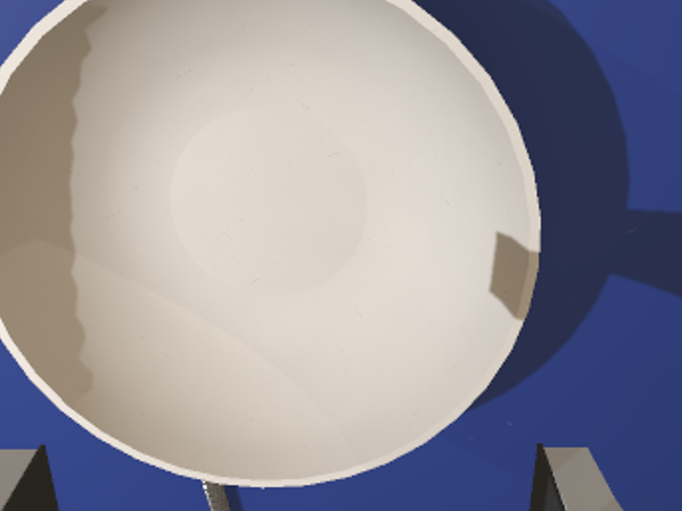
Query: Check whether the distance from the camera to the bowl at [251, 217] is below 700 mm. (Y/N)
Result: Y
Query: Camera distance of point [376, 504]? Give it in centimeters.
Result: 33.8 cm
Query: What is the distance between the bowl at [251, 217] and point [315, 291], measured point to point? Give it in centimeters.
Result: 3.5 cm
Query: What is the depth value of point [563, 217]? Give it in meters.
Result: 0.288 m
